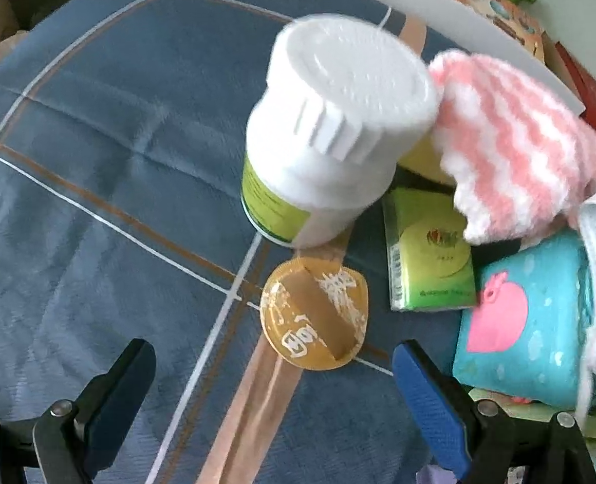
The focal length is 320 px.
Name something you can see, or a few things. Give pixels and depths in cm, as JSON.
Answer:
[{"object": "bed", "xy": [68, 210], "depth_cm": 13.9}, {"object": "bottle", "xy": [335, 129], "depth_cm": 7.4}, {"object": "sauce cup", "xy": [314, 315], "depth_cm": 13.5}]

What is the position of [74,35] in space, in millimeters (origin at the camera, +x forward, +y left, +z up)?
(176, 185, 182)

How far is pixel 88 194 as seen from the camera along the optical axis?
14.5 cm

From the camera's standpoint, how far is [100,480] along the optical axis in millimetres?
99

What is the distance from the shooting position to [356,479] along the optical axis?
12.5 cm

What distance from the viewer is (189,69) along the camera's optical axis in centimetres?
18.3

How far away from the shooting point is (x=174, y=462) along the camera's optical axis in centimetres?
11.2

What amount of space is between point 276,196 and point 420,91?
6.1 cm

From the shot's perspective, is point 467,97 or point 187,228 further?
point 187,228

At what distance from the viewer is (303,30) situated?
7.8 cm

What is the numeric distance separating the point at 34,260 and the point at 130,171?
0.075 m

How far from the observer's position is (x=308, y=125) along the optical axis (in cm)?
7.8

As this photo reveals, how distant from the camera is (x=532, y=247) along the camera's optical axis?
127mm

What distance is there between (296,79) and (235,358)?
4.64 inches

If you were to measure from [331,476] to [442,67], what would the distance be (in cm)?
18.6

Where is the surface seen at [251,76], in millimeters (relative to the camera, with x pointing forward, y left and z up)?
(190, 29, 112)

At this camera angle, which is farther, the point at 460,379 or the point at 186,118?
the point at 186,118

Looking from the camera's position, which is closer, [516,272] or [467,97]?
[467,97]
